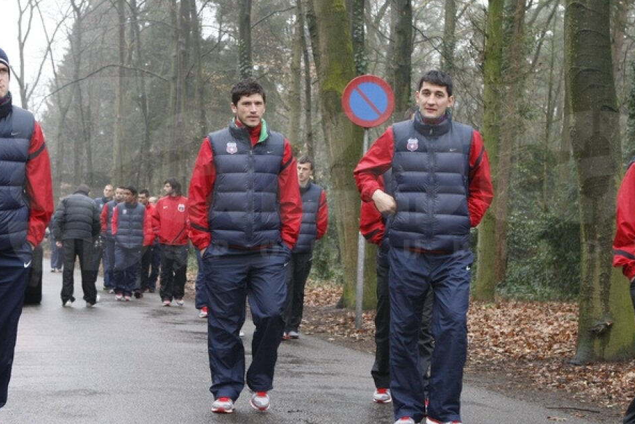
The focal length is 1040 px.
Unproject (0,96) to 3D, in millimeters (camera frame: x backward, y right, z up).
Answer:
(-5978, -1818, 661)

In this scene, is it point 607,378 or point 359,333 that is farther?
point 359,333

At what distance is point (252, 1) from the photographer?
34260 mm

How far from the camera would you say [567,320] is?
15.7m

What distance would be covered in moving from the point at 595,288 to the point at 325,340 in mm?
4124

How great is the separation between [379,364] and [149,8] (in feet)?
116

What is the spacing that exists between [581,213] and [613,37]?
18729 mm

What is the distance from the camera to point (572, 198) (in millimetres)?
21489

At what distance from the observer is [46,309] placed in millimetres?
17210

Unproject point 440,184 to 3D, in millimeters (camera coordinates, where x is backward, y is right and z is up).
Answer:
(-6767, 803, 181)

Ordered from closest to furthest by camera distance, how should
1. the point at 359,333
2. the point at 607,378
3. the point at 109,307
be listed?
the point at 607,378 → the point at 359,333 → the point at 109,307

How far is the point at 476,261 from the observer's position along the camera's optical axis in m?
22.8

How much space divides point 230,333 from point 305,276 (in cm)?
600

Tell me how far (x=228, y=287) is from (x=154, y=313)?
996cm

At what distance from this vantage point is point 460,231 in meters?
6.75

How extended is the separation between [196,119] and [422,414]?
104 feet

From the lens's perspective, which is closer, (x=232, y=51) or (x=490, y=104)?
(x=490, y=104)

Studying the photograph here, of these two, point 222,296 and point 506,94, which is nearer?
point 222,296

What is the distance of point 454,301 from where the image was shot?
21.7 ft

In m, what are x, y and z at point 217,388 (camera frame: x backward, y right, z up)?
(-7.21, -0.69, -1.22)

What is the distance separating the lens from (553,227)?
71.2ft

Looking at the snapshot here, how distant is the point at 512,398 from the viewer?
902 cm

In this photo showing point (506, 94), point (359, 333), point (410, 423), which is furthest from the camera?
point (506, 94)
